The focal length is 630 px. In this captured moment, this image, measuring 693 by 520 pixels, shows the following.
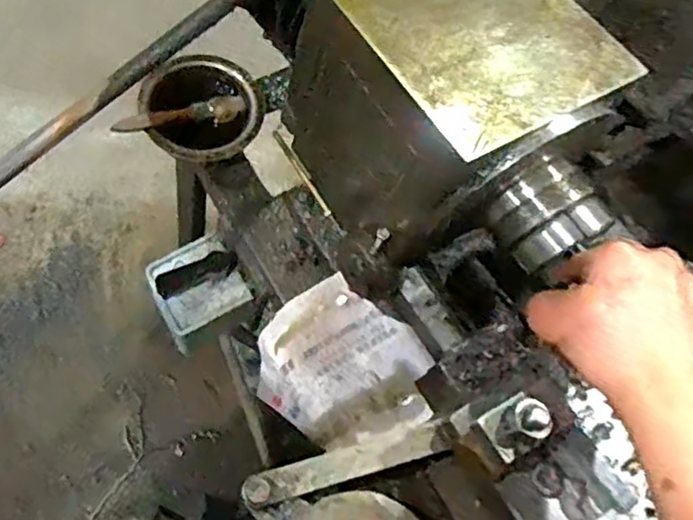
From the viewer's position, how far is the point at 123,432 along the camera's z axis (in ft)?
4.065

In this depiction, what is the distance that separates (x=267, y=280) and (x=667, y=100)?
16.17 inches

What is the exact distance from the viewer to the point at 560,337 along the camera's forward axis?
403mm

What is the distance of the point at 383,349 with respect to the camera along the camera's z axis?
62.7cm

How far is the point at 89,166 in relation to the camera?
139.9 cm

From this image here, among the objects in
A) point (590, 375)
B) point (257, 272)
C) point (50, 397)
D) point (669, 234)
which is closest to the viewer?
point (590, 375)

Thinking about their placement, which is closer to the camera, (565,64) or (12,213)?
(565,64)

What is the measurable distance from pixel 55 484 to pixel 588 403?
1.038 meters

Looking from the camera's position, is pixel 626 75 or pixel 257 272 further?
pixel 257 272

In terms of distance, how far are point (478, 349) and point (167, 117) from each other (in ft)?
1.218

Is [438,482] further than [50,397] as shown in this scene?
No

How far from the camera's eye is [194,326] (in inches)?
26.95

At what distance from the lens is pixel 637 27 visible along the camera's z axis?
0.621m

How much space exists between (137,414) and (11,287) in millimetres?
389

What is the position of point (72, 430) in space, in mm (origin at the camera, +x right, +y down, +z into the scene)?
(-538, 329, 1221)

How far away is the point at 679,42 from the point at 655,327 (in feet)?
1.101

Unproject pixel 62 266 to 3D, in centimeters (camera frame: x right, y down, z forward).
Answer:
(-63.1, 1.8, 133.0)

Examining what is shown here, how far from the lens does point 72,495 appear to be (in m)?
1.171

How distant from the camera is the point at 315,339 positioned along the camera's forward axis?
64.0 centimetres

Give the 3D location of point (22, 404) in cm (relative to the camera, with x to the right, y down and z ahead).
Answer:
(-64.8, 29.0, 122.4)

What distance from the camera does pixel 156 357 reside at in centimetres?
129.5

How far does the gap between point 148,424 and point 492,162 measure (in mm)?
1045

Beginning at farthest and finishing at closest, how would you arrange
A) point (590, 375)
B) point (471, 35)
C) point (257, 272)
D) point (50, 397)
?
1. point (50, 397)
2. point (257, 272)
3. point (471, 35)
4. point (590, 375)
